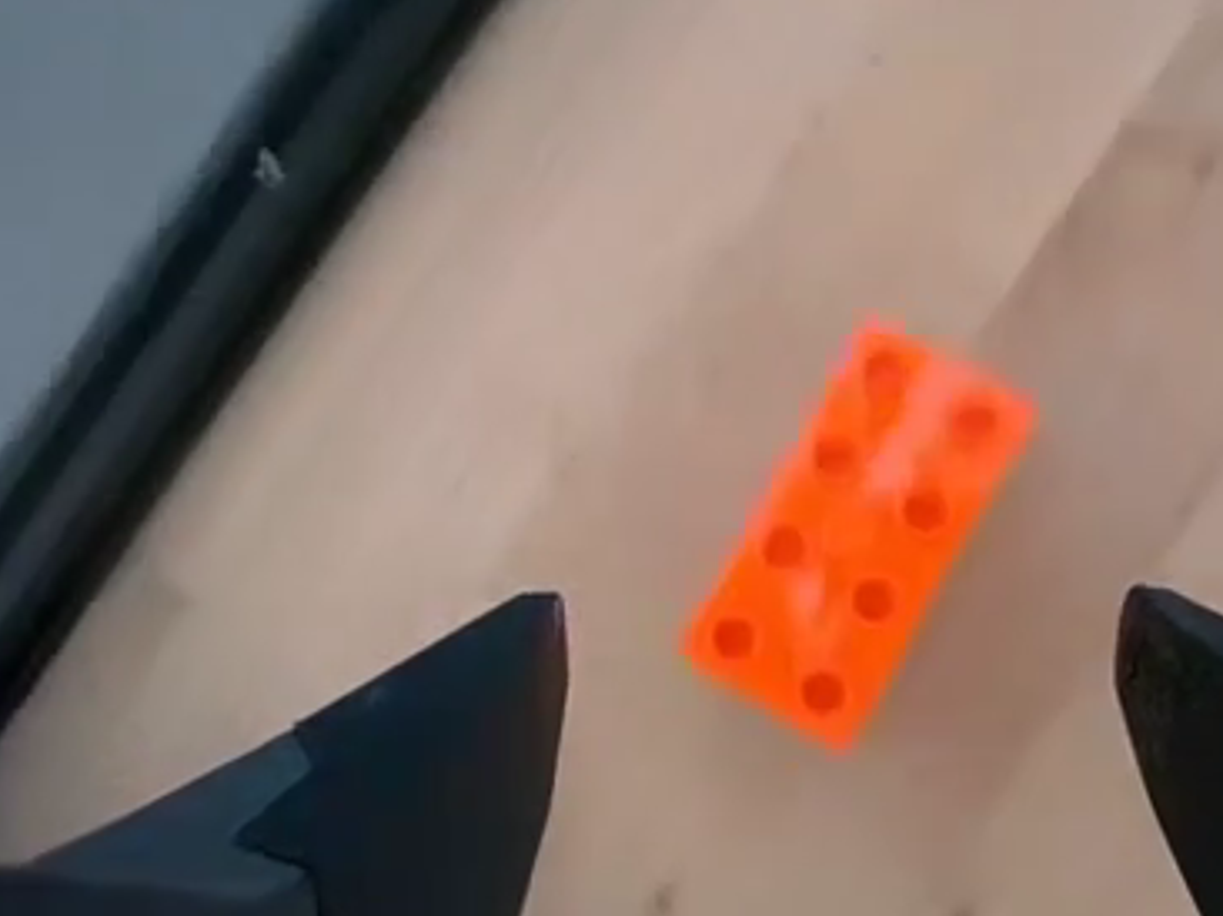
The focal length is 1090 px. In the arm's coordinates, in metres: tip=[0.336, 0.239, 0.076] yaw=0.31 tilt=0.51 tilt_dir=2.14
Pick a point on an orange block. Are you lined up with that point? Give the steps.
Orange block: pixel (863, 533)
Spot straight below the gripper: (873, 642)
Gap right in the picture ≈ -0.001 m
Gap up in the picture ≈ 0.017 m
Picture right, in the arm's axes = (cos(yaw), sin(yaw)) = (cos(0.31), sin(0.31)) = (0.952, 0.305)
Picture up, in the arm's axes = (-sin(yaw), cos(yaw)) = (-0.305, 0.952)
Move = gap right × picture right + gap up × picture up = -0.001 × (0.952, 0.305) + 0.017 × (-0.305, 0.952) = (-0.006, 0.016) m
Target = tip + move = (0.336, 0.239) + (-0.006, 0.016) = (0.330, 0.255) m
Length of the move = √((-0.006)² + 0.016²) = 0.017 m
Lined up (within 0.02 m)? 0.017 < 0.02, so yes
